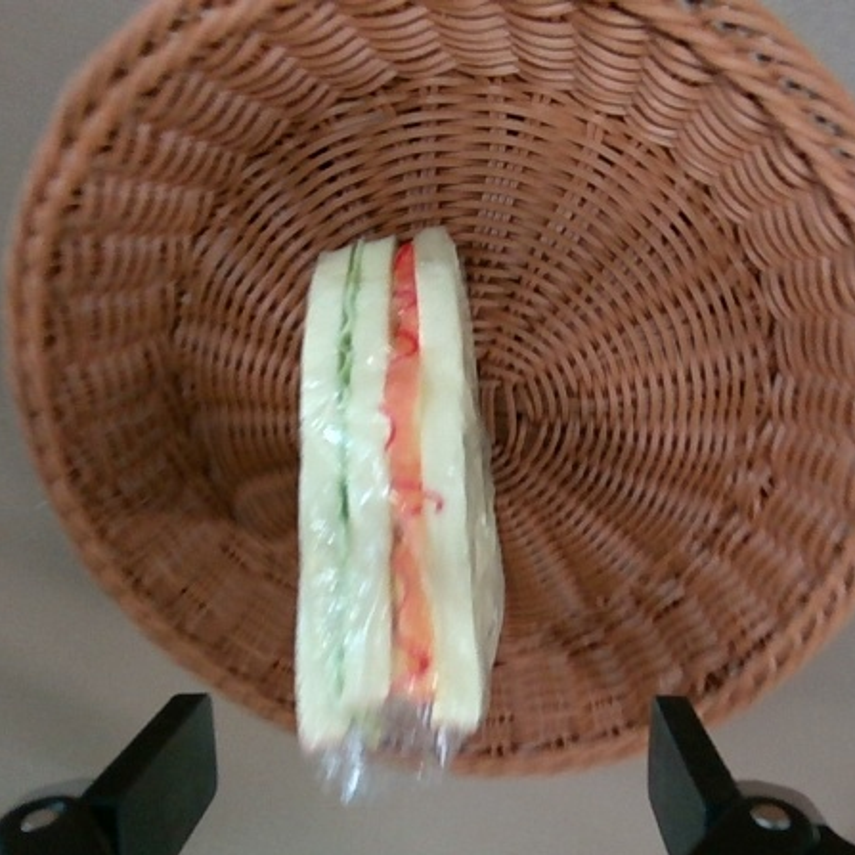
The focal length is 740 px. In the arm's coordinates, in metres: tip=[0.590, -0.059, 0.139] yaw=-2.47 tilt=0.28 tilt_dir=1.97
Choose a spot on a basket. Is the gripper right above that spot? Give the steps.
Basket: at (699, 345)
Spot straight below the gripper: (460, 591)
Gap right in the picture ≈ 0.077 m
Gap up in the picture ≈ 0.044 m
Picture right, in the arm's axes = (cos(yaw), sin(yaw)) = (cos(-2.47), sin(-2.47)) = (-0.783, -0.622)
Picture up, in the arm's axes = (-sin(yaw), cos(yaw)) = (0.622, -0.783)
Move = gap right × picture right + gap up × picture up = 0.077 × (-0.783, -0.622) + 0.044 × (0.622, -0.783) = (-0.033, -0.082) m
Target = tip + move = (0.590, -0.059) + (-0.033, -0.082) = (0.557, -0.141) m
Distance to move = √((-0.033)² + (-0.082)²) = 0.088 m
Lined up (within 0.02 m)? 0.088 ≥ 0.02, so no
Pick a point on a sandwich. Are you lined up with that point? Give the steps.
Sandwich: at (391, 517)
Spot straight below the gripper: (460, 591)
Gap right in the picture ≈ -0.019 m
Gap up in the picture ≈ 0.018 m
Picture right, in the arm's axes = (cos(yaw), sin(yaw)) = (cos(-2.47), sin(-2.47)) = (-0.783, -0.622)
Picture up, in the arm's axes = (-sin(yaw), cos(yaw)) = (0.622, -0.783)
Move = gap right × picture right + gap up × picture up = -0.019 × (-0.783, -0.622) + 0.018 × (0.622, -0.783) = (0.026, -0.002) m
Target = tip + move = (0.590, -0.059) + (0.026, -0.002) = (0.616, -0.061) m
Distance to move = √(0.026² + (-0.002)²) = 0.026 m
Lined up (within 0.02 m)? 0.026 ≥ 0.02, so no
